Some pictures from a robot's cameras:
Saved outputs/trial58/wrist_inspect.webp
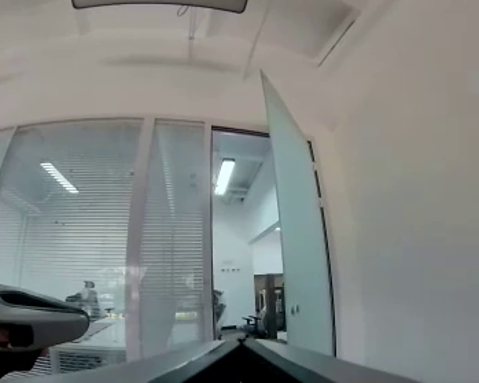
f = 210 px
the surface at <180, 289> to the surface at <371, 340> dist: 135.3 cm.
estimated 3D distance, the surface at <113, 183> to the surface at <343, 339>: 181.5 cm.
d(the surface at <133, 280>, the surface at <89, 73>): 170.3 cm.
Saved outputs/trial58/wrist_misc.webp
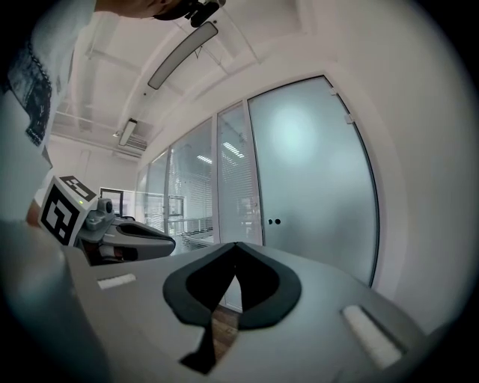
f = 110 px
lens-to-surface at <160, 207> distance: 160.7 cm.
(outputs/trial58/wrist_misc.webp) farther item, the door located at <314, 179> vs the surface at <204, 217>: The surface at <204, 217>.
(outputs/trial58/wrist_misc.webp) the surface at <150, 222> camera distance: 179.3 cm.
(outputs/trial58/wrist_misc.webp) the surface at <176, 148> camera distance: 154.9 cm.
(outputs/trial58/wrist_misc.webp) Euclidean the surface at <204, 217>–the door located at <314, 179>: 102.2 cm.
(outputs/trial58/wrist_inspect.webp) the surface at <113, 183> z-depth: 116.7 cm.
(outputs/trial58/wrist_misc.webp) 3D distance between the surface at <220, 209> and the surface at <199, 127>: 109.8 cm.
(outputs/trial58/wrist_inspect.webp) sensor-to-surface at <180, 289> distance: 101.7 cm.
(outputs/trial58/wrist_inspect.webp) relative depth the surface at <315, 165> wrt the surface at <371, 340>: 57.9 cm.
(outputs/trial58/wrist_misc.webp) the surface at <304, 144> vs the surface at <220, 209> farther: The surface at <220, 209>.
